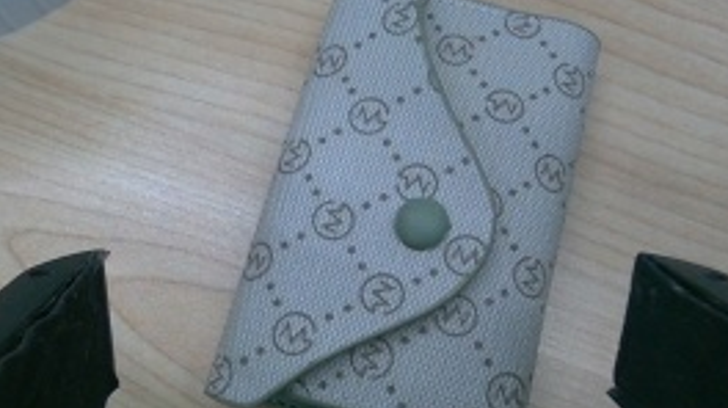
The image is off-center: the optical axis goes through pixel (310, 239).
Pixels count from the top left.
Estimate the camera-relative 3D coordinates of the grey monogram pouch. Units: inches. Axes: x right, y down, z forward.
(0.6, 0.6, 4.5)

Determine the vector, in inches, from the camera's origin to the round snap button, with components along x right, y down, z forward.
(0.9, -0.2, 4.7)

